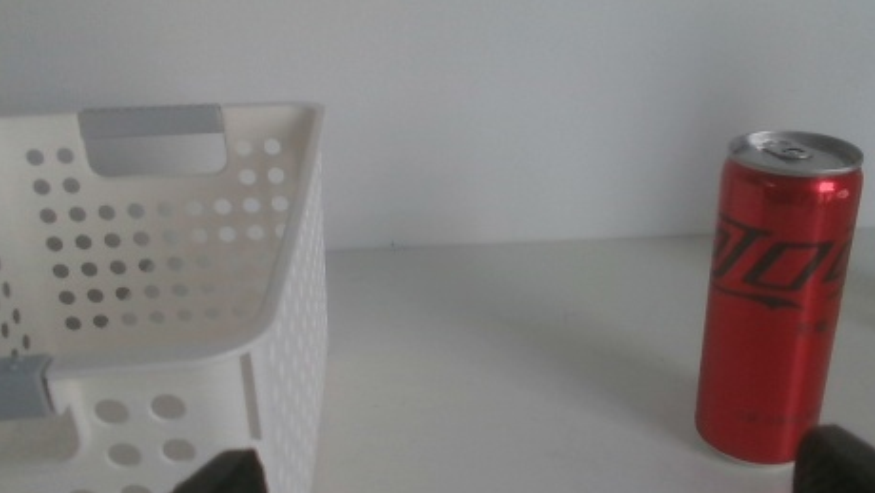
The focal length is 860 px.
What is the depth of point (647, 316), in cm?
55.2
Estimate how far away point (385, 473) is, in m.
0.413
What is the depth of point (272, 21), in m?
0.570
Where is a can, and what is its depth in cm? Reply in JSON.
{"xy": [792, 172], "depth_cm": 33.0}
